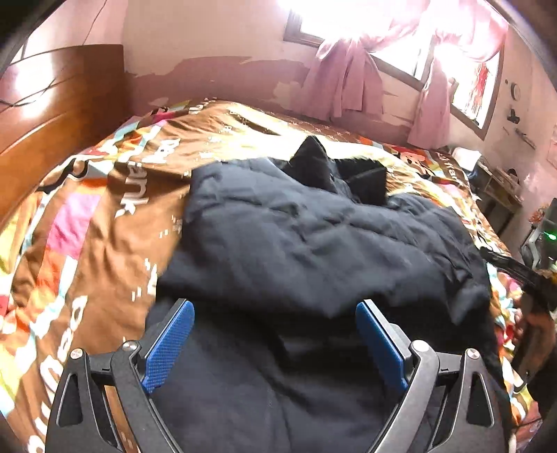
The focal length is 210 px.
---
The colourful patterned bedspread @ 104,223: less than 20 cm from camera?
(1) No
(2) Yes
1
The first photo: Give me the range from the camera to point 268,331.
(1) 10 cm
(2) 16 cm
2
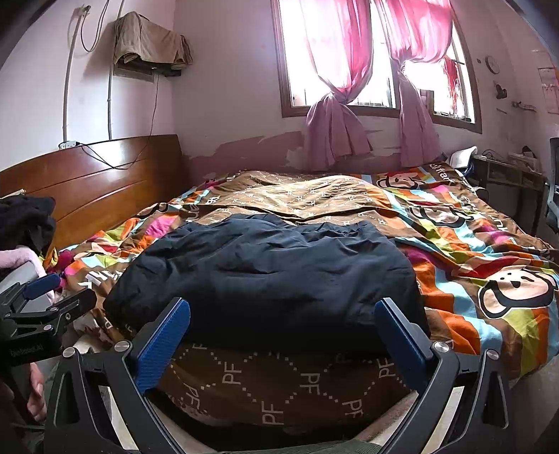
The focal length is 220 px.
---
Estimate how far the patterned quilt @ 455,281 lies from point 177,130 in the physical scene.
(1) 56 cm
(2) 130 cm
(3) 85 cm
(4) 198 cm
4
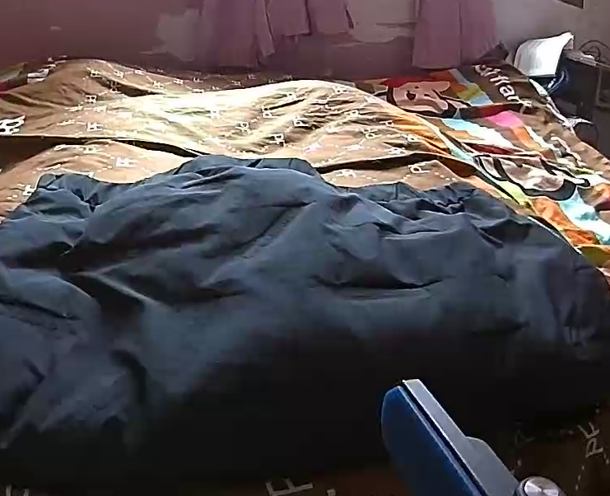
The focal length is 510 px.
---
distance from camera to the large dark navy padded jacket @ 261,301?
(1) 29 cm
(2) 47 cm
1
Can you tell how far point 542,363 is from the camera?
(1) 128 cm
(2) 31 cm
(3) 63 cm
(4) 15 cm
2
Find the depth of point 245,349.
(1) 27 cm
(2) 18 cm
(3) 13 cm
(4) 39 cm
1
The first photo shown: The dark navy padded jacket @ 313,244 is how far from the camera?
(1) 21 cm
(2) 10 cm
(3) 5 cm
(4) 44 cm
1
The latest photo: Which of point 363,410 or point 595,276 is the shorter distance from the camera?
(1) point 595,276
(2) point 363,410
2
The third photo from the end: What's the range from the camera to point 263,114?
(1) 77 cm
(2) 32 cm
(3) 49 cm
1
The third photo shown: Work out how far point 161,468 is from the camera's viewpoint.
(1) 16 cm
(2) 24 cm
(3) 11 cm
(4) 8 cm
2
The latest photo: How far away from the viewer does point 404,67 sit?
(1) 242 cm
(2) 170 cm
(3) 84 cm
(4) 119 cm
2
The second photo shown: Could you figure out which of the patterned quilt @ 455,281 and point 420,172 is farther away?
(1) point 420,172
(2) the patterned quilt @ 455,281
1
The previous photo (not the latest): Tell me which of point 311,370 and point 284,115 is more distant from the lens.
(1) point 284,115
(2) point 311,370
1
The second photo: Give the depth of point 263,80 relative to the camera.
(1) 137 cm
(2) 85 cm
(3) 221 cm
1
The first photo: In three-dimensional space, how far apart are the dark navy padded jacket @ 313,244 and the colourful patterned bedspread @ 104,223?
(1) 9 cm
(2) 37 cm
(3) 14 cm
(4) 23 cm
2
